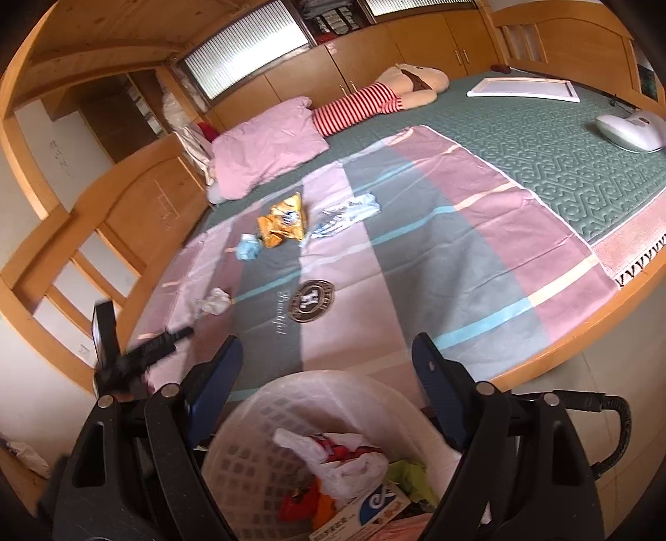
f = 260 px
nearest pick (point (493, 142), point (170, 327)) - point (493, 142)
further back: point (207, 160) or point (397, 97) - point (207, 160)
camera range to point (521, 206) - 30.2 cm
